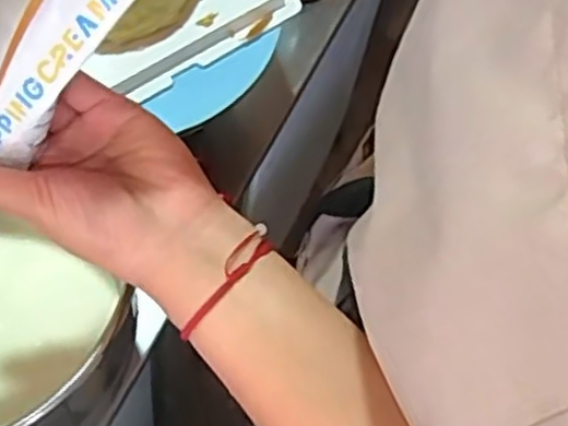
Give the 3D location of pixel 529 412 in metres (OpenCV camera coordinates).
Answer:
(0.060, 0.049, 0.216)

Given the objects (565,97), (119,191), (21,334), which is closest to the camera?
(565,97)

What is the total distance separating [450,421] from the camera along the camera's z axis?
244mm

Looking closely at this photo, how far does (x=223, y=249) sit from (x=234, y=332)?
3.7cm

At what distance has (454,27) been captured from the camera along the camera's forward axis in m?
0.28

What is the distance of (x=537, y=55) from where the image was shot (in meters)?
0.23

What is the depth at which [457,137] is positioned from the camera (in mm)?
257

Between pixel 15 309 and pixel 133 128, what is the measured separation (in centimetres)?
23.8

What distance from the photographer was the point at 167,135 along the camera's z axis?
37.2 cm

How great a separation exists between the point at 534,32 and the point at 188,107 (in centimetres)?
37.2

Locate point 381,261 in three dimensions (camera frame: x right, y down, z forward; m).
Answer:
(0.033, 0.016, 0.285)

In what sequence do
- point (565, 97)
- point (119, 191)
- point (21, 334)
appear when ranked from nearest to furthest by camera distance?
point (565, 97)
point (119, 191)
point (21, 334)

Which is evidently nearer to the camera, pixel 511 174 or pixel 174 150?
pixel 511 174

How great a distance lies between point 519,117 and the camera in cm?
22.8

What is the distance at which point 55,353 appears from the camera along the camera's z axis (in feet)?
1.77

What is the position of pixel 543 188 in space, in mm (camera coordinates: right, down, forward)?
(65, -7, 214)

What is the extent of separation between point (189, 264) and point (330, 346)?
0.07 m

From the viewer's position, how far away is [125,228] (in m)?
0.35

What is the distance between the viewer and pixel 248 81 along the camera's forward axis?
598 mm

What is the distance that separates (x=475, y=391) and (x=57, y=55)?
20.9 cm

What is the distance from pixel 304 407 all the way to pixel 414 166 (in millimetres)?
117

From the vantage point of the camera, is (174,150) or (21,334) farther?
(21,334)

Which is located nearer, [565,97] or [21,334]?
[565,97]
